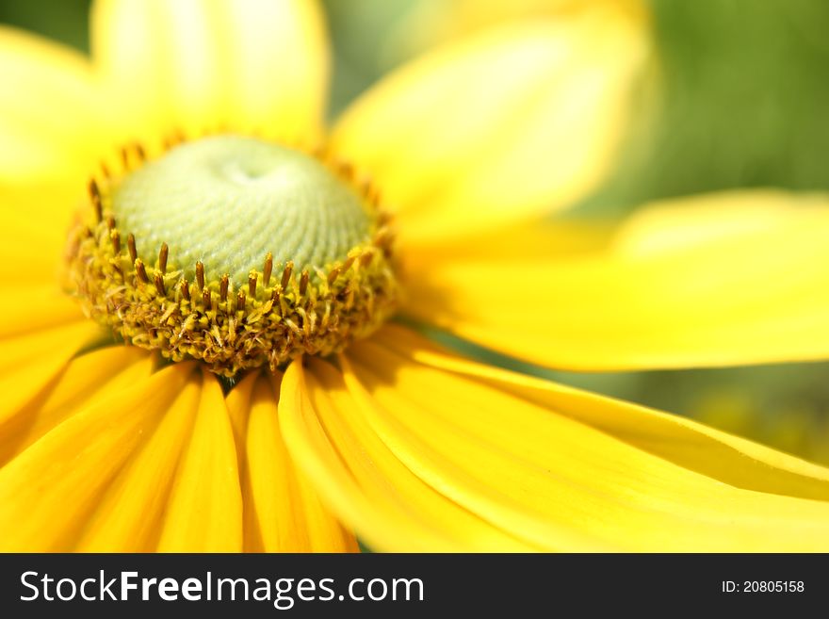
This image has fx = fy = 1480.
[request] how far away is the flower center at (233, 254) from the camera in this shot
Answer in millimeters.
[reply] About 85 millimeters
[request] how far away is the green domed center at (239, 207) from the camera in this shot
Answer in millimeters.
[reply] About 86 millimeters
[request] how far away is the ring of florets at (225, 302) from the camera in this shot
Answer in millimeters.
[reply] About 84 millimeters
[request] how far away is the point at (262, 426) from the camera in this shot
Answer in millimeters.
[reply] About 82 millimeters
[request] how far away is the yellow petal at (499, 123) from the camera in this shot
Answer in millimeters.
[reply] About 113 millimeters
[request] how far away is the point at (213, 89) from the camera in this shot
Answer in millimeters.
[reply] About 112 millimeters
